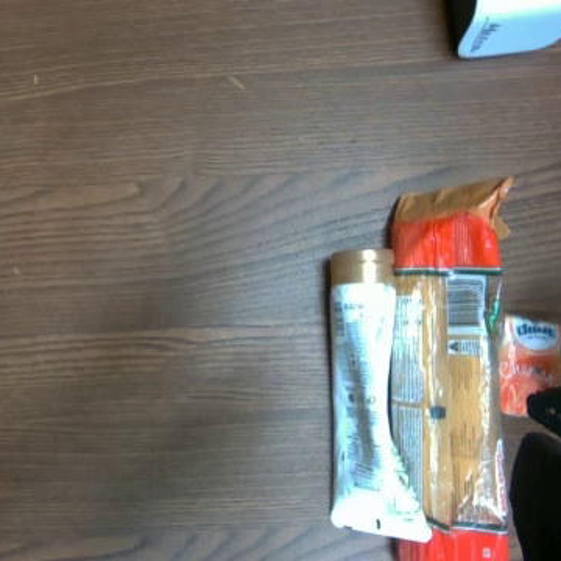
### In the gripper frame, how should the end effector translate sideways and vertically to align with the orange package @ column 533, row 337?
22.6 centimetres right, then 13.3 centimetres down.

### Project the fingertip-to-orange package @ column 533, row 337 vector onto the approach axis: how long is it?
25.4 centimetres.

